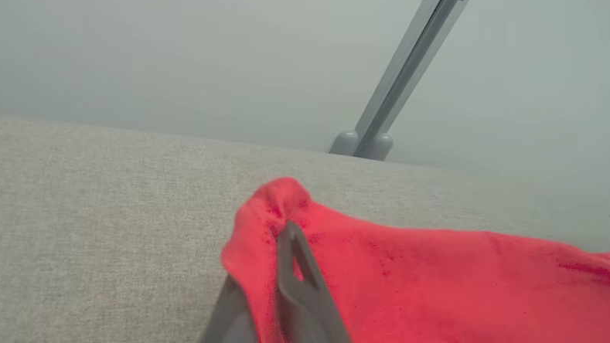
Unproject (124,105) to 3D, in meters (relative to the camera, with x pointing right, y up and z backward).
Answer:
(-0.234, 0.086, -0.490)

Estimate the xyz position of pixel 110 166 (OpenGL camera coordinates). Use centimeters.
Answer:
(-11.3, 0.3, -21.6)

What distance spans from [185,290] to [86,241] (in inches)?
2.10

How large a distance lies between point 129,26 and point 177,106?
117 mm

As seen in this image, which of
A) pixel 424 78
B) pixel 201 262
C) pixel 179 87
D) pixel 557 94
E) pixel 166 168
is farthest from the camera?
pixel 557 94

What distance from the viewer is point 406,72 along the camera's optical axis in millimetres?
632

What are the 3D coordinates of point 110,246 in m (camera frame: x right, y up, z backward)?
(-0.092, -0.035, -0.172)

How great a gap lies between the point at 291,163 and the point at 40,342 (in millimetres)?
198

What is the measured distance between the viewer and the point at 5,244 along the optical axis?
0.153 metres

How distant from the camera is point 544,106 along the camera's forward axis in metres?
0.754

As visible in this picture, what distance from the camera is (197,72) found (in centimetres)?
50.2

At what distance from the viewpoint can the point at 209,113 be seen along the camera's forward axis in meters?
0.544

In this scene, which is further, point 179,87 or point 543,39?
point 543,39

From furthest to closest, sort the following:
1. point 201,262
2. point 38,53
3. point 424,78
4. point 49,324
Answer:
point 424,78, point 38,53, point 201,262, point 49,324

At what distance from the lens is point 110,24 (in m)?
0.430

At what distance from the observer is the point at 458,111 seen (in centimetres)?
71.1

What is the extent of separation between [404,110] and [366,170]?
387 mm

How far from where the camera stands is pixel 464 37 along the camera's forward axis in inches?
24.33

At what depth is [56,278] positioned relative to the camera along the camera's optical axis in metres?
0.150

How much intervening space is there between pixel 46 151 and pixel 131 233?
7.9 cm

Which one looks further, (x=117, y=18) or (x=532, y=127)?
(x=532, y=127)

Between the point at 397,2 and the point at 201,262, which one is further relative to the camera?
the point at 397,2

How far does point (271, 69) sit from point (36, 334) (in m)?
0.458
